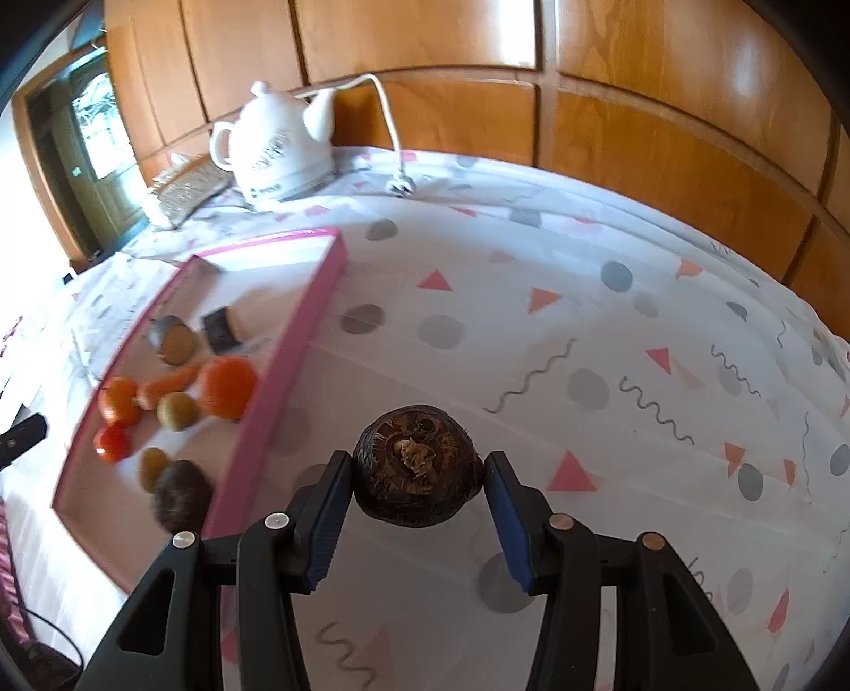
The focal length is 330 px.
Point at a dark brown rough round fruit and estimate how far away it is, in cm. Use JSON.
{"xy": [417, 464], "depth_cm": 10.5}
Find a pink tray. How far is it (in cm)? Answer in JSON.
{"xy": [279, 281], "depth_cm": 26.0}
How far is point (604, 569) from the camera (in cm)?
6.1
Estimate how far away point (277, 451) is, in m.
0.17
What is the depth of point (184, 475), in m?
0.13
